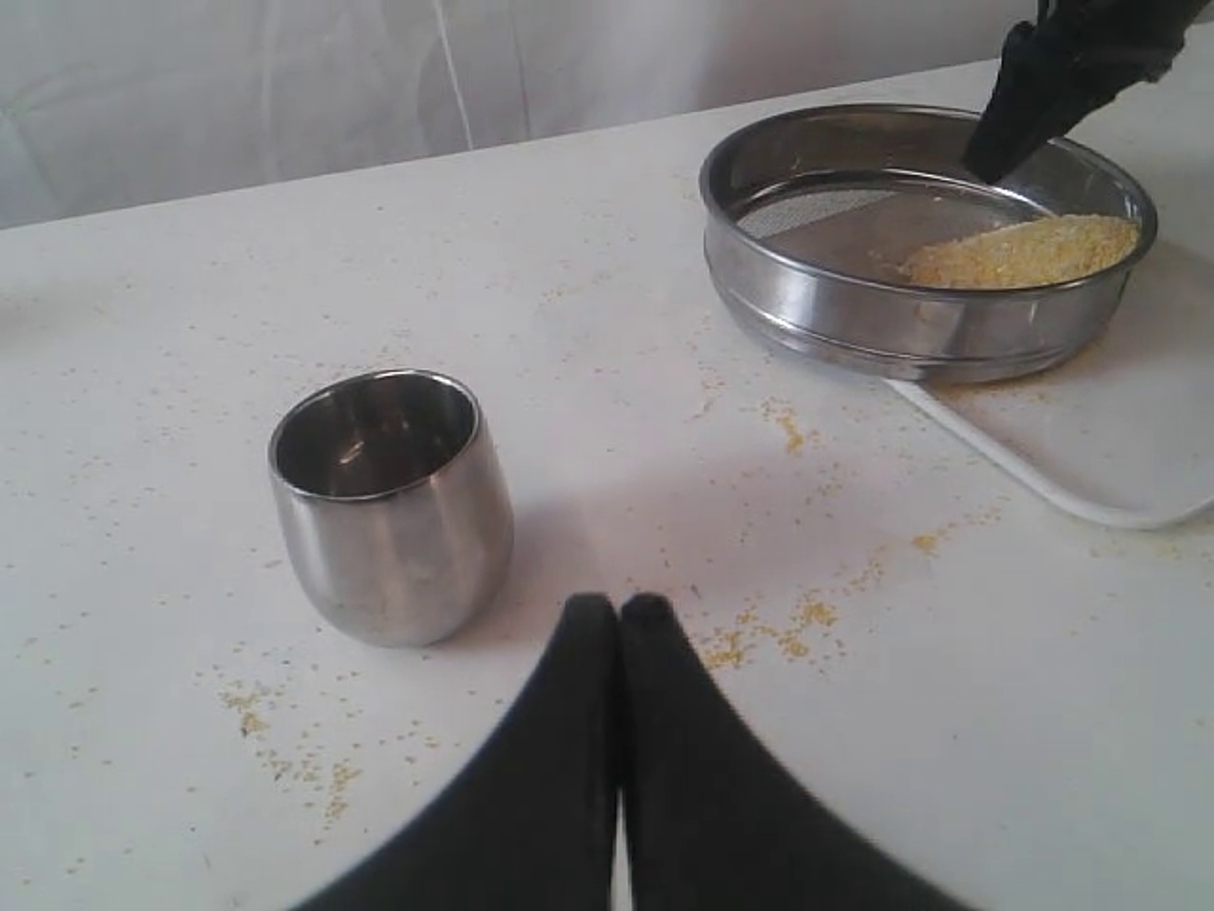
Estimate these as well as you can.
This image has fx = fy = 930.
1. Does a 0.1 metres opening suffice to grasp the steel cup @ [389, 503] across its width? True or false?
True
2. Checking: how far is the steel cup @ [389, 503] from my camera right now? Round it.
Approx. 0.26 metres
